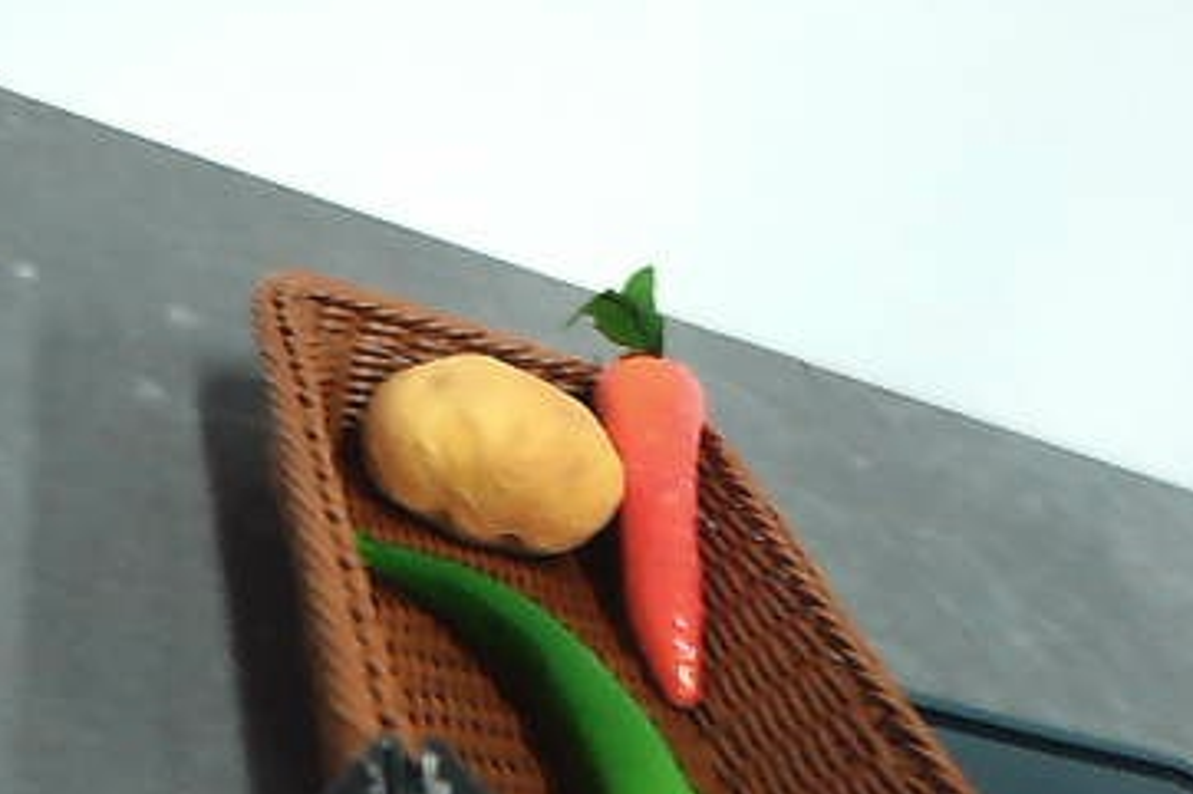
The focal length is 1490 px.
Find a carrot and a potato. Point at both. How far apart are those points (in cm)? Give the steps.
Carrot: at (654, 518), depth ≈ 50.8 cm
Potato: at (492, 449), depth ≈ 48.6 cm
Offset across the image ≈ 6.1 cm
Depth offset = 50.8 − 48.6 = 2.2 cm
Distance = √(offset across the image² + depth offset²) = √(6.1² + 2.2²) = 6.5 cm
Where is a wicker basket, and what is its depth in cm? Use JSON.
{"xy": [314, 555], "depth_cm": 37.9}
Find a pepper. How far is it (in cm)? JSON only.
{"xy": [548, 696], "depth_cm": 42.4}
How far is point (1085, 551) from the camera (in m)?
0.83
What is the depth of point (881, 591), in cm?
67.0
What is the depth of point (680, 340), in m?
0.85
